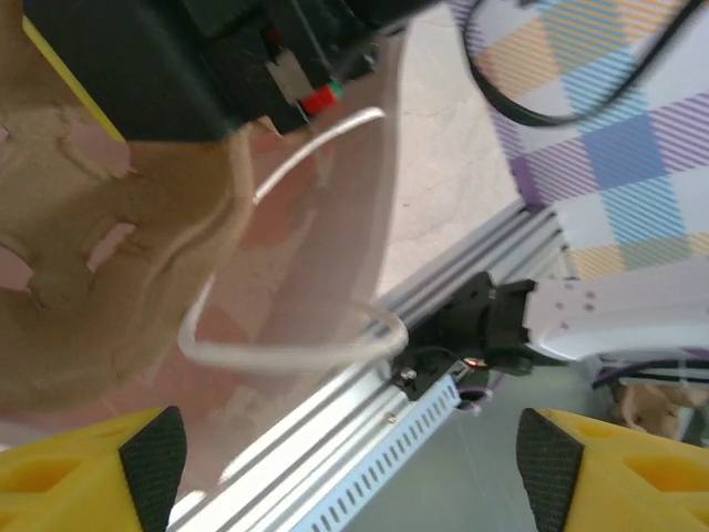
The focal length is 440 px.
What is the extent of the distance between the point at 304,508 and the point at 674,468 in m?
0.390

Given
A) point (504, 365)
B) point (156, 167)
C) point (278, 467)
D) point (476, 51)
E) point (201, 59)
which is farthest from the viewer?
point (476, 51)

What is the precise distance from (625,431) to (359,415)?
1.276 feet

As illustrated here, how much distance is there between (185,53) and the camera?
0.099 metres

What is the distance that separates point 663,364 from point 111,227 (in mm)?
749

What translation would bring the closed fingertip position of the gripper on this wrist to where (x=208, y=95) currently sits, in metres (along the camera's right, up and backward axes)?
(-0.034, 0.076, -0.011)

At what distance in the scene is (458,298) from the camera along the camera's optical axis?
1.743ft

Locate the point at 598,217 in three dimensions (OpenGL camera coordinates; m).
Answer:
(0.382, 0.076, -0.658)

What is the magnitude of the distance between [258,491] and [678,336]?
0.346m

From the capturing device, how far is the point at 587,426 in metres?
0.081

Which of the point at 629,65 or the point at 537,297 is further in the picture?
the point at 629,65

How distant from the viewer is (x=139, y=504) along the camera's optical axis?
0.075m

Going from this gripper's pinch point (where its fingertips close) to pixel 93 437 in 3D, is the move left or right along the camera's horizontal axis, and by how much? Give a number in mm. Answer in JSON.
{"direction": "left", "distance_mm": 46}

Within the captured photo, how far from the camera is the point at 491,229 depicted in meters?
0.608

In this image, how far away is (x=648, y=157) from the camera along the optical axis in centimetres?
57.7

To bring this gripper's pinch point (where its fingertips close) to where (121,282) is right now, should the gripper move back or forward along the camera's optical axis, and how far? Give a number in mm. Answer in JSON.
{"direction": "forward", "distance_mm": 41}

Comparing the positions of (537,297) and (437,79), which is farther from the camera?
(437,79)

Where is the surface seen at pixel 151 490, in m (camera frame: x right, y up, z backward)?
(-0.036, -0.041, -0.080)

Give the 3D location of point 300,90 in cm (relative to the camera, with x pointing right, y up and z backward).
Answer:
(-1.0, 3.7, -9.0)

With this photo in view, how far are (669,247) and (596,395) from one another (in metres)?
0.265

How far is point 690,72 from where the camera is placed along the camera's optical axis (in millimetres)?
510

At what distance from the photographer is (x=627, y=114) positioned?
1.879 feet

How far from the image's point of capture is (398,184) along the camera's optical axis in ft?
1.675

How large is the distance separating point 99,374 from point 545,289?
1.188 ft

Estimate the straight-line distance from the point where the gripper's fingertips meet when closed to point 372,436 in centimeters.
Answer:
38.4

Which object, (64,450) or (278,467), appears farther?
(278,467)

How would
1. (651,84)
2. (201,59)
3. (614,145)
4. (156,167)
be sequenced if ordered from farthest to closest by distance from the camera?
(614,145) → (651,84) → (156,167) → (201,59)
